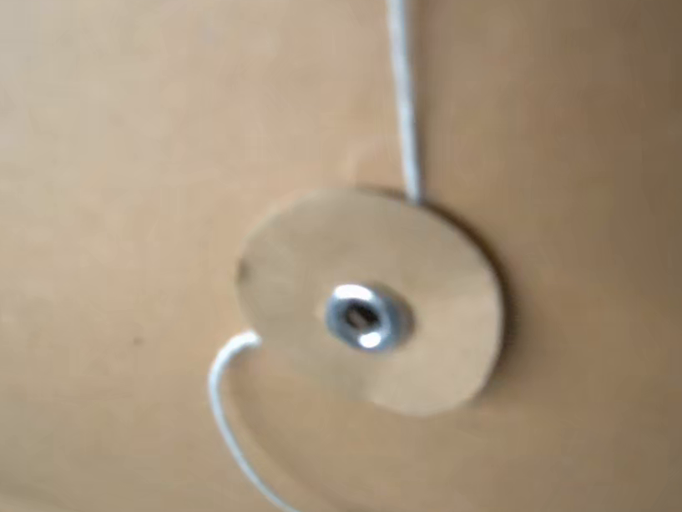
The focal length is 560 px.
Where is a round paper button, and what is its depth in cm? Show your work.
Pixel: (371, 307)
Endpoints: (242, 254), (501, 339)
Span in pixels = √((501 - 242)² + (339 - 254)²) = 273 px
Real span ≈ 2.8 cm
Depth = focal length × real span / span in pixels = 560 × 2.8 / 273 = 5.7 cm
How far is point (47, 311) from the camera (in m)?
0.075
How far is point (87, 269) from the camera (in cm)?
6.8
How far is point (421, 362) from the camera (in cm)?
6.2
